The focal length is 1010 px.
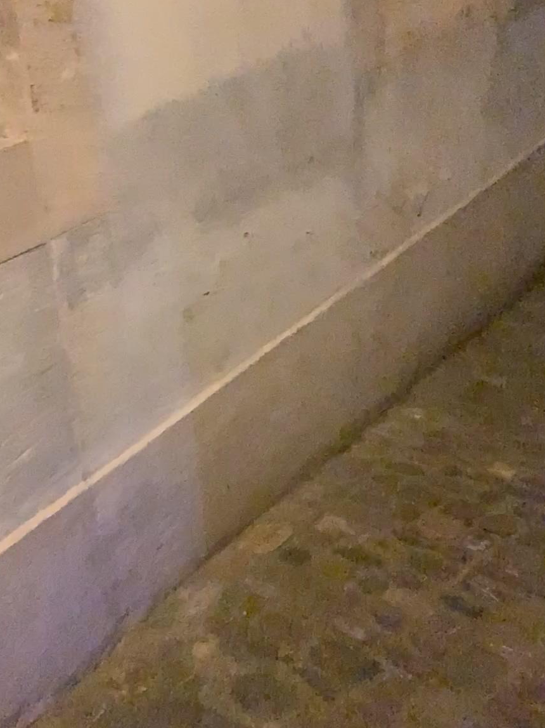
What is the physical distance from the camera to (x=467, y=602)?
2004 mm

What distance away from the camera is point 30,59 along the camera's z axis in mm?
1466

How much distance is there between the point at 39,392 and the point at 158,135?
1.65 feet

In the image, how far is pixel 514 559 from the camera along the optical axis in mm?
2143

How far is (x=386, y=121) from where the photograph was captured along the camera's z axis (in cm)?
255

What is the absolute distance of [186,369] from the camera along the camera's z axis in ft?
6.45

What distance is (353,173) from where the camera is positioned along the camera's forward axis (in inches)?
95.6

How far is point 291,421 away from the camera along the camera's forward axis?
2.35 meters

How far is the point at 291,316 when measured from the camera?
2.27 meters

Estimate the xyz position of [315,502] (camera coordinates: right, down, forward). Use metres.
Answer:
(0.10, 0.32, 2.35)

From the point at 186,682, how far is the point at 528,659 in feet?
2.02

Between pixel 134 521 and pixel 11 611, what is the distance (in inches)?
12.9

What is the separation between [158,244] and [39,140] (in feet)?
1.18

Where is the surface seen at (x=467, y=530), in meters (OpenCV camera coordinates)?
(0.43, 0.37, 2.25)

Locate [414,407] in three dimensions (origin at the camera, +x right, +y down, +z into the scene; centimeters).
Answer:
(39, 12, 282)

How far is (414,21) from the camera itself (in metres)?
2.63
